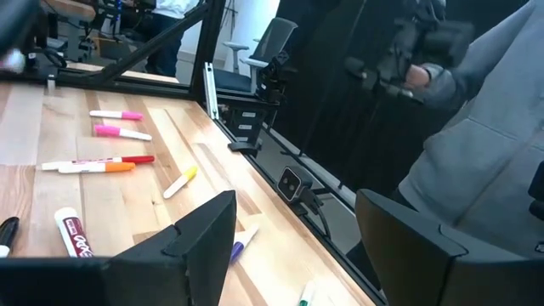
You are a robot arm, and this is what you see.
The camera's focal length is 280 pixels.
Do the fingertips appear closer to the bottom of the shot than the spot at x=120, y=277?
no

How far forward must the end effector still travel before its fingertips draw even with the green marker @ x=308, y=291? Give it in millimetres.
141 mm

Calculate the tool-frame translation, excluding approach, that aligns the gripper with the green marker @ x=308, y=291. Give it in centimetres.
2.9 cm to the right, then 19.4 cm down

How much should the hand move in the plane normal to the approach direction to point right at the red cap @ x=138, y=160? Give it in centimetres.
21.5 cm to the left, then 9.2 cm down

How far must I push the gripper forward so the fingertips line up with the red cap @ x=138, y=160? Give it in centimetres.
28.9 cm

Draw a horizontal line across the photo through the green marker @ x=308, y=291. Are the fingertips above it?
yes

